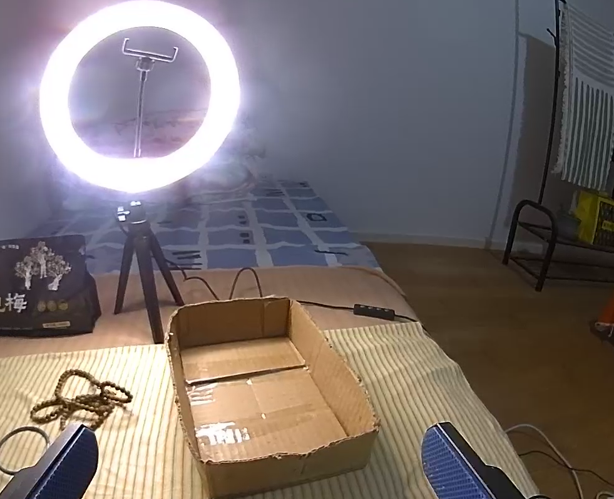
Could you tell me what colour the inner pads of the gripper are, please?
The gripper's inner pads are blue.
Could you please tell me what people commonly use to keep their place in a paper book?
A bookmark.
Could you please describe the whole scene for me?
This is an indoor room where a lit ring light on a small tripod stands behind an open box on a striped cloth. A string of beads and a dark packaged bag are off to the left, with a blue patterned fabric surface behind them. On the right there is a wooden-looking floor and a dark metal rack with a striped cloth hanging from it.
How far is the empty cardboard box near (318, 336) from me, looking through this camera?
451 mm
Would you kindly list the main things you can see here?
I can see a ring light on a tripod, an open cardboard box, a string of beads, a dark bag, a striped cloth and a metal rack.
